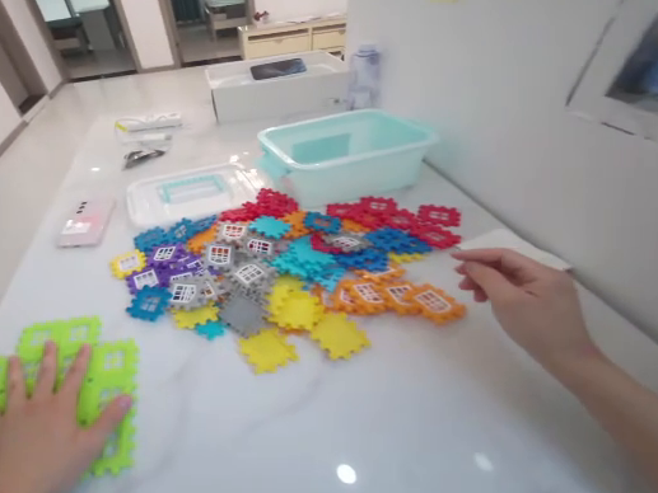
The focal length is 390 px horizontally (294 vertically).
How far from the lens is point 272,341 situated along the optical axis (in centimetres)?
47.1

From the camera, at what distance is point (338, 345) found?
18.75 inches

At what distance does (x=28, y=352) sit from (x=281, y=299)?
12.12 inches

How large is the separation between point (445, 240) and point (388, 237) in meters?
0.072

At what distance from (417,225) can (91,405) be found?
497mm

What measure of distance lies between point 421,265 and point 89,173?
65.5 centimetres

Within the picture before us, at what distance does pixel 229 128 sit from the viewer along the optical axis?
0.917m

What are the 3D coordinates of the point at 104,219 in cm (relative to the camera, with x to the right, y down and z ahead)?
(-37.3, -4.9, 60.7)

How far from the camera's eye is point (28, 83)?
2.905m

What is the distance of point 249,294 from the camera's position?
48.7 centimetres

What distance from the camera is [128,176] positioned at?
70.6 centimetres

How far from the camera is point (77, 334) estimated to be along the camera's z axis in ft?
1.494

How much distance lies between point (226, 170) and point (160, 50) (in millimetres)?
3747

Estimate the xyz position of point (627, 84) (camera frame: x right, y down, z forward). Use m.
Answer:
(0.273, -0.207, 0.445)

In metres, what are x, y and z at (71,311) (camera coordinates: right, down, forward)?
(-0.332, 0.122, 0.483)

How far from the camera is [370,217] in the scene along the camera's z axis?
64.0 cm

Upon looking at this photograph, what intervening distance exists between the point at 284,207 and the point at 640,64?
1.397 ft

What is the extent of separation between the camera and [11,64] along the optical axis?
257.5cm
